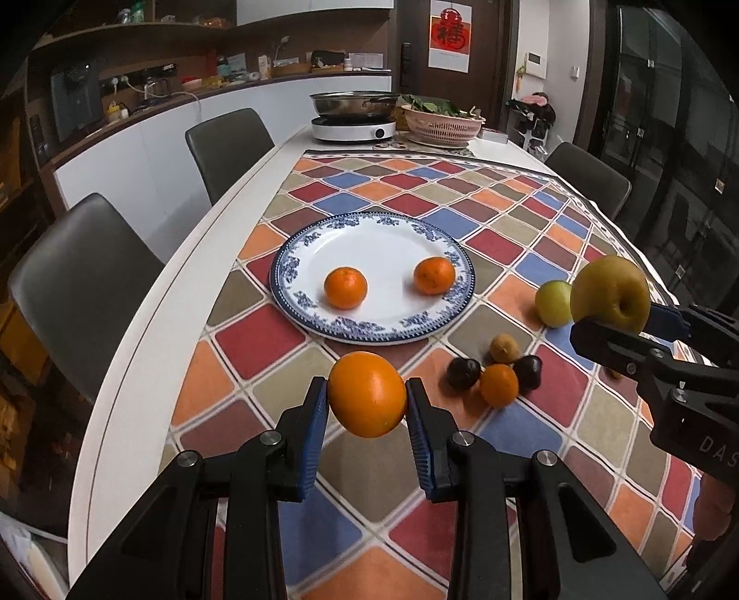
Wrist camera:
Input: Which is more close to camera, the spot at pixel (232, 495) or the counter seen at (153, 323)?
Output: The spot at pixel (232, 495).
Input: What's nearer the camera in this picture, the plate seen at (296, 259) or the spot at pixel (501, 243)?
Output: The plate seen at (296, 259).
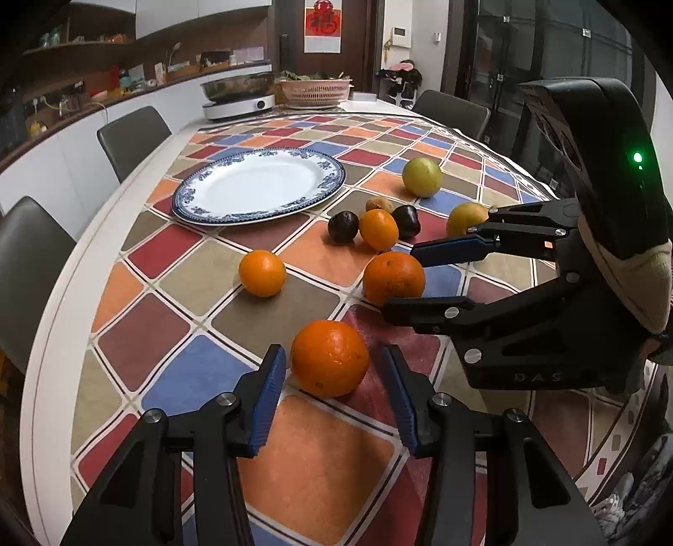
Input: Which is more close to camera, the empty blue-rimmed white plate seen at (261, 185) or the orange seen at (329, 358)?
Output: The orange.
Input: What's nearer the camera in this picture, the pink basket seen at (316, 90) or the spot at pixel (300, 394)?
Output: The spot at pixel (300, 394).
